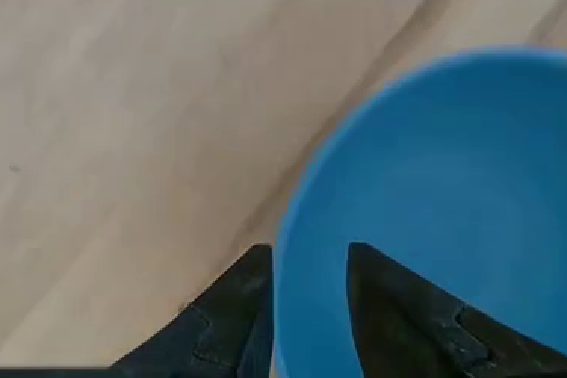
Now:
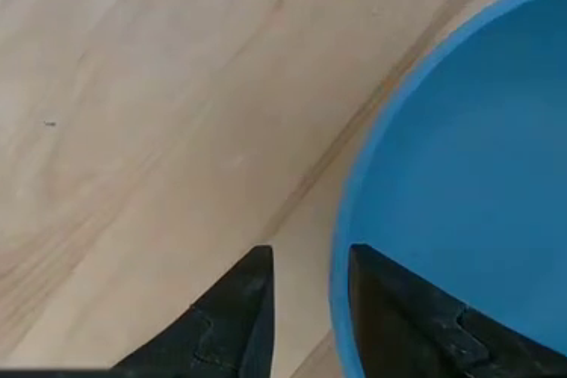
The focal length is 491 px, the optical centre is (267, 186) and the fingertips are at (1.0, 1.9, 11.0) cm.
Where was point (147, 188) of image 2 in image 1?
[102, 230]
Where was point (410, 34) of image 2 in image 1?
[339, 93]
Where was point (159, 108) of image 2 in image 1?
[115, 155]
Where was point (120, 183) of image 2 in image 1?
[77, 225]
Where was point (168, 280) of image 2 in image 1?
[122, 316]
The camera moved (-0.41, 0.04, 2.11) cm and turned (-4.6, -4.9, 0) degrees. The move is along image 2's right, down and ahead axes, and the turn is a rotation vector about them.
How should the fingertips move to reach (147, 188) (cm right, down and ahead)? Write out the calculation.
Match in image 1: (102, 230)
Lens distortion: small
With the camera's turn undone = (102, 230) rotated by (4.6, 4.9, 0) degrees = (148, 190)
Disparity in y = 190 - 188 = 2 px, too small to triangulate
Estimated depth ≈ 18.0 cm
Right of the camera = (x - centre x) · depth / focal length = (147 - 267) · 18.0 / 491 = -4.4 cm
Down from the camera = (y - centre y) · depth / focal length = (188 - 186) · 18.0 / 491 = 0.1 cm
From the fingertips = (right, down, depth) - fingertips = (-4.4, 0.1, 18.0) - (1.0, 1.9, 11.0) = (-5.4, -1.8, 7.0) cm
If I closed now, would that point be between the fingertips? no
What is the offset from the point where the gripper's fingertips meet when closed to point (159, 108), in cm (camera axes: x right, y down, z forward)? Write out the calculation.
Match in image 1: (115, 155)
Lens distortion: small
With the camera's turn undone = (115, 155) rotated by (4.6, 4.9, 0) degrees = (159, 116)
Disparity in y = 116 - 108 = 8 px, too small to triangulate
Estimated depth ≈ 17.8 cm
Right of the camera = (x - centre x) · depth / focal length = (159 - 267) · 17.8 / 491 = -3.9 cm
Down from the camera = (y - centre y) · depth / focal length = (108 - 186) · 17.8 / 491 = -2.8 cm
From the fingertips = (right, down, depth) - fingertips = (-3.9, -2.8, 17.8) - (1.0, 1.9, 11.0) = (-4.9, -4.7, 6.8) cm
If I closed now, would that point be between the fingertips? no
